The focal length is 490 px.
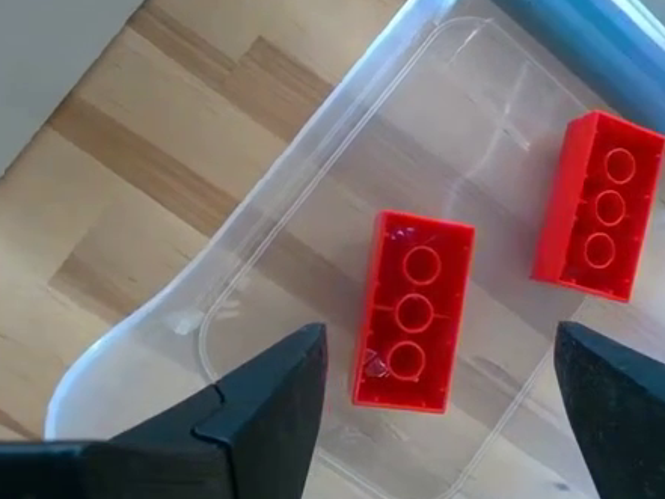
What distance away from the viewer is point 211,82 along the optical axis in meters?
0.182

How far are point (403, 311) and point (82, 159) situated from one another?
121 mm

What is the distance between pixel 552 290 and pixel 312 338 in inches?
5.34

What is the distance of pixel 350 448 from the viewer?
7.35 inches

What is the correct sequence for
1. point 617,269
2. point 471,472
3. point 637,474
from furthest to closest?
point 471,472
point 617,269
point 637,474

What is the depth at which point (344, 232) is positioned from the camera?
0.185 meters

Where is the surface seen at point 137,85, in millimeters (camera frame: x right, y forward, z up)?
(-66, 180, 57)

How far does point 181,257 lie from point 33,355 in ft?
0.188

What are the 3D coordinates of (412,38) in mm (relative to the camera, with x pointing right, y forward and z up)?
(31, 186, 81)

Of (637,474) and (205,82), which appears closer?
(637,474)

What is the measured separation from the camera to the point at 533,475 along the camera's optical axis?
194mm

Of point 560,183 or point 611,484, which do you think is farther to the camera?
point 560,183

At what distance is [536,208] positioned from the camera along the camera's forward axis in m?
0.191

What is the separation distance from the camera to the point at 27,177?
177 millimetres

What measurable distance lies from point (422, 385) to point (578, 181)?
93mm

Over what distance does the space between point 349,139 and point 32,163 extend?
4.20 inches

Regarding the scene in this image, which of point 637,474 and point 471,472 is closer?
point 637,474

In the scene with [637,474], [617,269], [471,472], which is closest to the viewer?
[637,474]

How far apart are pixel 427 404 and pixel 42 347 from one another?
0.429 ft

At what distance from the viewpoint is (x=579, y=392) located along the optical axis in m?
0.087

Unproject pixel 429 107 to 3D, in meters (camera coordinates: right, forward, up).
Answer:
(0.038, 0.187, 0.055)

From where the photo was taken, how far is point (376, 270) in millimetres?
160

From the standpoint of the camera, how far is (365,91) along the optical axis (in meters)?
0.185
